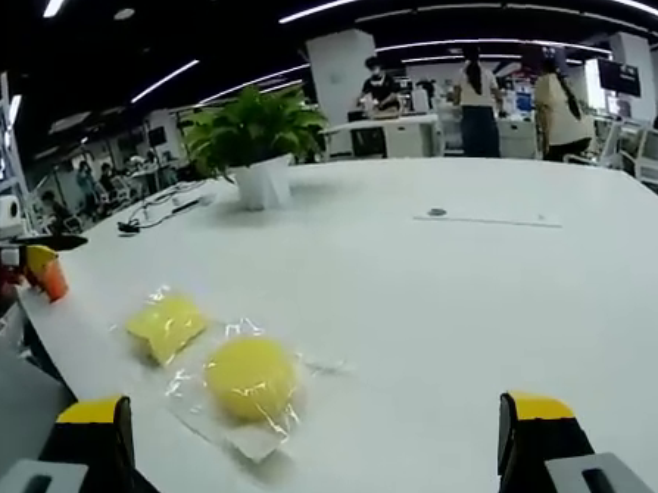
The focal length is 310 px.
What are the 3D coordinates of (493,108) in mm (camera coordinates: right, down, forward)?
(1487, -1261, 2316)

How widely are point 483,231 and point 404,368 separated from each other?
1.129 ft

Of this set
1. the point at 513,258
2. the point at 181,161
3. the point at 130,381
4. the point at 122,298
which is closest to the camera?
the point at 130,381

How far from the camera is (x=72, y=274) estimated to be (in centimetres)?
69.3

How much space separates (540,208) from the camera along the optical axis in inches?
22.38

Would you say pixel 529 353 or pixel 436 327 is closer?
pixel 529 353

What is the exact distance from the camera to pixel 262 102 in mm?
691

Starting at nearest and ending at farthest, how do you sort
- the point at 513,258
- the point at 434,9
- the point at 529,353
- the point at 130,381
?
the point at 529,353
the point at 130,381
the point at 513,258
the point at 434,9

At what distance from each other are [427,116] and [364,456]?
3.638 m

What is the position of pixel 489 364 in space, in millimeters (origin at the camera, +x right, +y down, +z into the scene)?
(149, 106, 243)

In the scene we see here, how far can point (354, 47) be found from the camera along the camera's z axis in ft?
15.040

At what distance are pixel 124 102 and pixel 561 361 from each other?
6.703 m

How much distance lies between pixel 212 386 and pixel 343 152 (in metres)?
4.214

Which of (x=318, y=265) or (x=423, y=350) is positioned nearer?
(x=423, y=350)

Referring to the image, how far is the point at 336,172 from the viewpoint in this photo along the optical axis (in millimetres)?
1185

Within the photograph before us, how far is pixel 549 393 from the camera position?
192 mm

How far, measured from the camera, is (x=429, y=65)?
17.289 feet

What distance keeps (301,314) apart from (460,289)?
0.200 m

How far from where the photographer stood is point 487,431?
18.1cm

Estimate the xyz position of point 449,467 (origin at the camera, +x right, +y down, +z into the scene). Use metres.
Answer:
(0.086, 0.151, 0.163)

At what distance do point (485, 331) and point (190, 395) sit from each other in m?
0.307

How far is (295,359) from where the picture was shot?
297 mm
